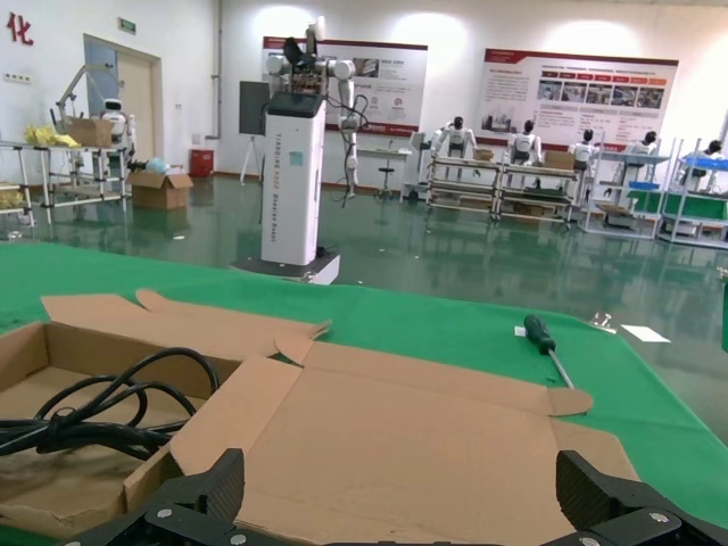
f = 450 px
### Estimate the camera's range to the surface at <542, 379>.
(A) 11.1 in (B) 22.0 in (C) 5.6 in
B

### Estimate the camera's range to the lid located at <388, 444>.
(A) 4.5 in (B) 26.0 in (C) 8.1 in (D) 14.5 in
D

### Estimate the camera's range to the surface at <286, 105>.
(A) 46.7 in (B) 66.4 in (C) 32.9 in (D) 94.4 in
D

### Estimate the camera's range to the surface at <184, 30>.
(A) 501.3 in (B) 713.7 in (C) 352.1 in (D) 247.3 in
D

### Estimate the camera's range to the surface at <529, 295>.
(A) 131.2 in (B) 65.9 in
A

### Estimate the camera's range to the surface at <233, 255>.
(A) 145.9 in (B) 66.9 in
A

